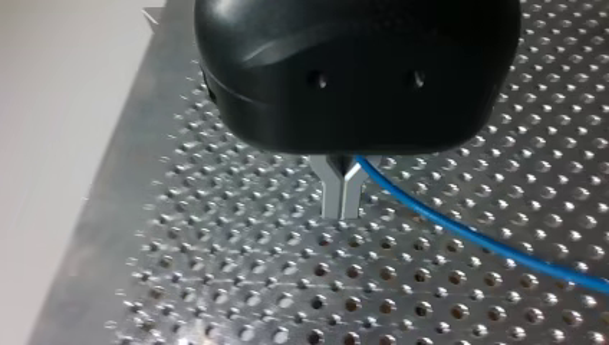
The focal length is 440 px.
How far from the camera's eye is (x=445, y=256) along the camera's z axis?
265 mm

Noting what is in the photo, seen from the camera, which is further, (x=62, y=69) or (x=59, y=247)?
(x=62, y=69)

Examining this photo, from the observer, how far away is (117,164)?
324 mm

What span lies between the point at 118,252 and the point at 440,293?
0.673ft

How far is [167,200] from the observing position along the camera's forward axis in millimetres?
303

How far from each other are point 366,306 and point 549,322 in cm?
9.9

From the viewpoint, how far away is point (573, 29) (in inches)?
13.80

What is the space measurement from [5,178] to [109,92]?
0.361 feet

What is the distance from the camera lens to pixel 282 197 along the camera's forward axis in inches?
11.75

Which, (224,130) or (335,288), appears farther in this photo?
(224,130)

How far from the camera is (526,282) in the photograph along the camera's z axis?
253 millimetres

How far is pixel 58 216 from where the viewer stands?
1.072ft

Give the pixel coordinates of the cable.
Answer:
[466,233]

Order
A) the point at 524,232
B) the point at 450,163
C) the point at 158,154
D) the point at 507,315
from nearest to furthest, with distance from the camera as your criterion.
the point at 507,315 < the point at 524,232 < the point at 450,163 < the point at 158,154

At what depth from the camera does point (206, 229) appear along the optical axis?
0.950 ft

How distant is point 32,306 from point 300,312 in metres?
0.184

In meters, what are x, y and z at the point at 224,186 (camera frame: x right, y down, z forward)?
(-0.059, 0.000, 0.305)

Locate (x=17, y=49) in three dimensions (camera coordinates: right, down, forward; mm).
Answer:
(-294, -138, 440)
